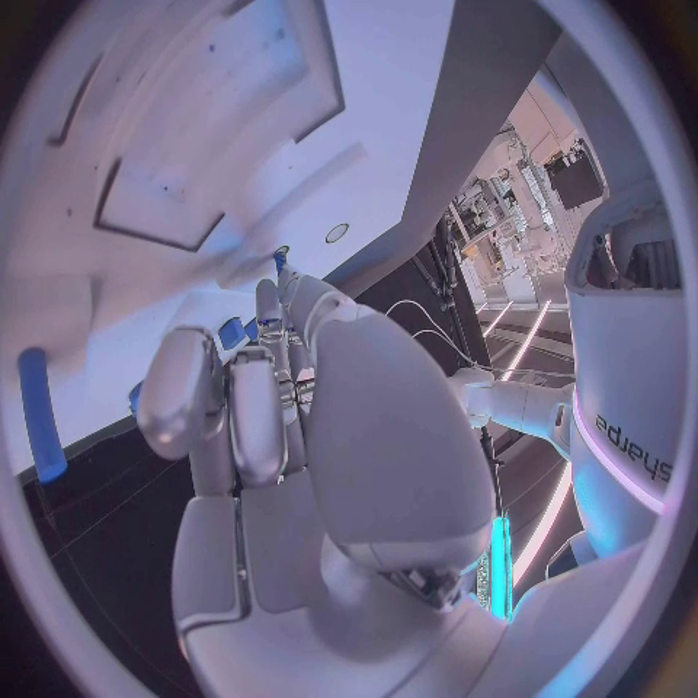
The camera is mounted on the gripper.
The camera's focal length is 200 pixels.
How far into the scene is point (409,250), counting from the camera? Use a full sentence. Answer: From the lens, point (409,250) is about 0.487 meters away.
how far away is point (242,271) from the camera in this shot
Use a full sentence. Answer: The range from the camera to point (242,271) is 0.118 meters.
In this image, which is closer: point (178,301) or point (434,285)? Use a full sentence. Answer: In the comparison between point (178,301) and point (434,285), the closer to the camera is point (178,301).
What depth would a depth sensor at the camera report for point (208,262)? Use a full sentence. Answer: The camera sees point (208,262) at a depth of 0.089 meters.
What's the z-distance of point (394,138) from the camera? Use a full sentence. Answer: From where the picture was taken, point (394,138) is about 0.089 meters away.
Camera distance of point (181,285)? Use a full sentence. Answer: Point (181,285) is at a depth of 0.087 meters.
What's the straight distance from point (242,271) over to point (409,250)? Use a full sentence. Answer: The estimated distance from point (409,250) to point (242,271) is 0.477 meters.
